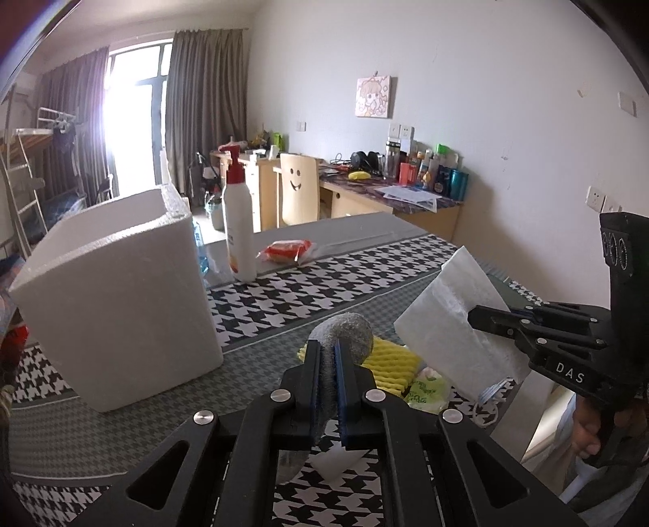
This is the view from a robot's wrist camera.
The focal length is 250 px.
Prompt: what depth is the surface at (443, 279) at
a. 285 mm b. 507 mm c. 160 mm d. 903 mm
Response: c. 160 mm

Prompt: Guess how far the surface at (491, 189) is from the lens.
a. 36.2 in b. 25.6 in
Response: a. 36.2 in

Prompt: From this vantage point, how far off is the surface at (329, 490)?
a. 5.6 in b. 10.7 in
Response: a. 5.6 in

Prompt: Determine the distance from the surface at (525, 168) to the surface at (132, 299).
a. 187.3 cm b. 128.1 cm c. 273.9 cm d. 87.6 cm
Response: b. 128.1 cm

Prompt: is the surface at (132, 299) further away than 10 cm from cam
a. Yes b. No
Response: a. Yes

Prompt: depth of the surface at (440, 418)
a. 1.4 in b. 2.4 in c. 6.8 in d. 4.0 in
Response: b. 2.4 in

